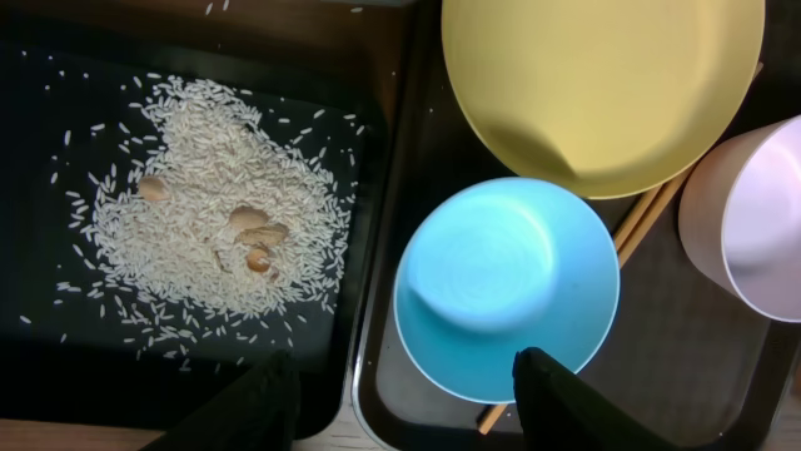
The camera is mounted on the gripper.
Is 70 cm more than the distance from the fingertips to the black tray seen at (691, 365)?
Yes.
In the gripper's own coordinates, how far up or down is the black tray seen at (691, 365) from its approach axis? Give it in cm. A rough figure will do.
14 cm down.
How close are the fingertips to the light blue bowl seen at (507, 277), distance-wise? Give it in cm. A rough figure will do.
17 cm.
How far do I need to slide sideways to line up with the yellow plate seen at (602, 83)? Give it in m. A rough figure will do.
0.12 m right.
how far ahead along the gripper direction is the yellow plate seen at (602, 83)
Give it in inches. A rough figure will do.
7 in.
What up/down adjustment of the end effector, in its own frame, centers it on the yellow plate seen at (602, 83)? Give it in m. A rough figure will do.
0.04 m up.
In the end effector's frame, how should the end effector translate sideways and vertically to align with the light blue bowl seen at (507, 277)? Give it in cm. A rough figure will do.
6 cm right, 7 cm down.
